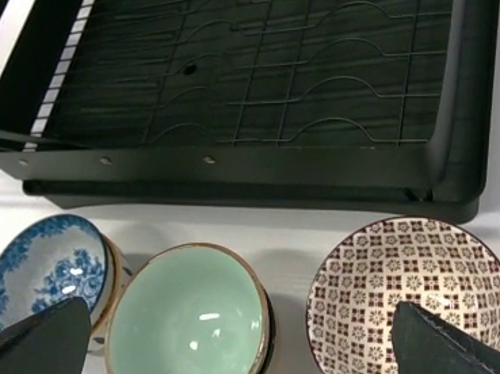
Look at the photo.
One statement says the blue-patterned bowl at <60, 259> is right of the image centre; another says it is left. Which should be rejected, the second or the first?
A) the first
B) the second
A
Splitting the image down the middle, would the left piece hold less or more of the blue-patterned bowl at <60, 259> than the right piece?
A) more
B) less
A
